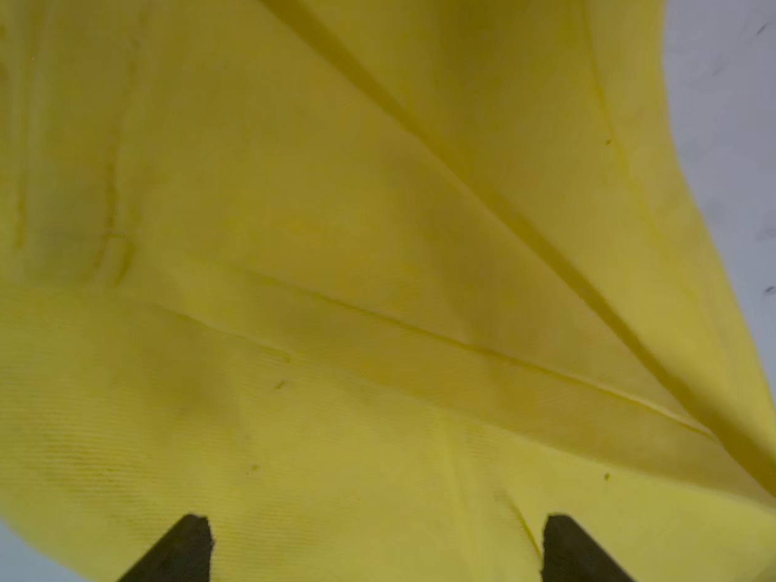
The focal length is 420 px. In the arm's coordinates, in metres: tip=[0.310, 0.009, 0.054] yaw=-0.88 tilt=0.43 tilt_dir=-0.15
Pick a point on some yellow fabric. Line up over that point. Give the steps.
Yellow fabric: pixel (245, 234)
Where the gripper would land: (336, 446)
Gap right in the picture ≈ -0.024 m
Gap up in the picture ≈ 0.063 m
Picture right, in the arm's axes = (cos(yaw), sin(yaw)) = (cos(-0.88), sin(-0.88)) = (0.637, -0.771)
Picture up, in the arm's axes = (-sin(yaw), cos(yaw)) = (0.771, 0.637)
Move = gap right × picture right + gap up × picture up = -0.024 × (0.637, -0.771) + 0.063 × (0.771, 0.637) = (0.033, 0.059) m
New position = tip + move = (0.310, 0.009) + (0.033, 0.059) = (0.343, 0.068) m
Distance to move = √(0.033² + 0.059²) = 0.068 m
Lined up before the move (within 0.02 m)? 0.068 ≥ 0.02, so no
